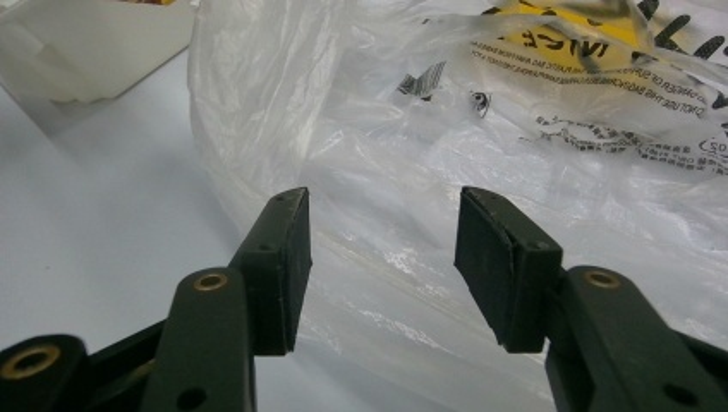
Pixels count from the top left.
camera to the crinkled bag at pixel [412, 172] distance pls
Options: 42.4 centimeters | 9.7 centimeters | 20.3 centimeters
20.3 centimeters

